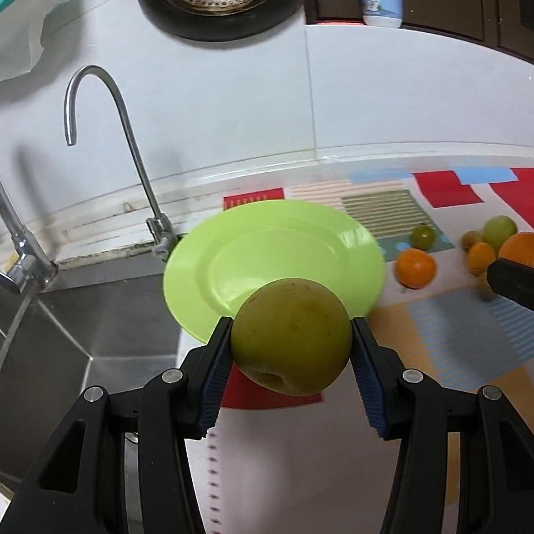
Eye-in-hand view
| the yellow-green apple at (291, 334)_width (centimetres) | 4.6 |
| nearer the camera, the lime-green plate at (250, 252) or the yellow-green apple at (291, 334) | yellow-green apple |
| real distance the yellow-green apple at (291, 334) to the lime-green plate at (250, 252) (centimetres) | 21.9 |
